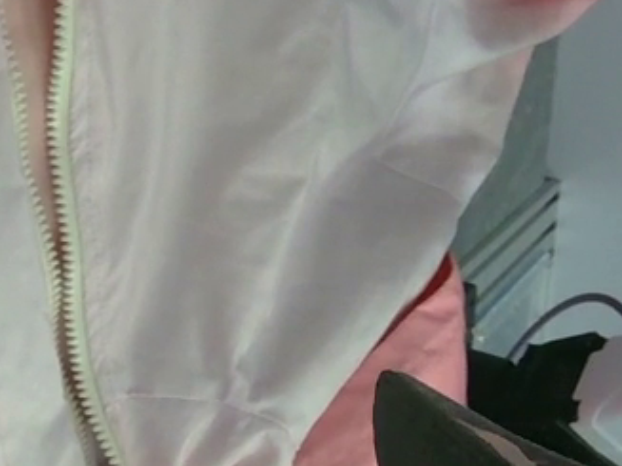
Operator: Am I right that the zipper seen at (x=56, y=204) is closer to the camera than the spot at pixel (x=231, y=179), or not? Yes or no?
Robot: yes
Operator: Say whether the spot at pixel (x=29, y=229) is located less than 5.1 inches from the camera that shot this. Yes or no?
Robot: no
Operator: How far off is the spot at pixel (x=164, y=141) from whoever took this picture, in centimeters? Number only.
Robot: 32.1
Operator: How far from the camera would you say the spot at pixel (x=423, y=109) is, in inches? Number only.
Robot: 18.7
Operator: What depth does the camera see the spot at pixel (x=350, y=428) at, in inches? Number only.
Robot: 15.4
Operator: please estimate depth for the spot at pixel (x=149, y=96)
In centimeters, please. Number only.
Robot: 31.1
